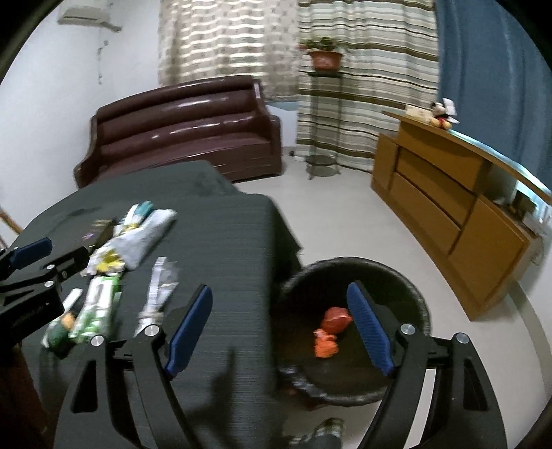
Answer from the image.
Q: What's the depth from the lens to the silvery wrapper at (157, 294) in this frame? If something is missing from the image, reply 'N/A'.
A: Around 0.158 metres.
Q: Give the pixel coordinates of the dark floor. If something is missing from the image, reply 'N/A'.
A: N/A
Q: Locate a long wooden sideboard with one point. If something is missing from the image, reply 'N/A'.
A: (448, 214)
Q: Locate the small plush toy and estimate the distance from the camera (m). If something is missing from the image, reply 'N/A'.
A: (441, 114), 0.825 metres
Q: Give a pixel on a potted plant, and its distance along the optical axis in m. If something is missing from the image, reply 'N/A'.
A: (324, 55), 1.170 metres
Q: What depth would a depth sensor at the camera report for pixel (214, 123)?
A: 1.765 metres from the camera.
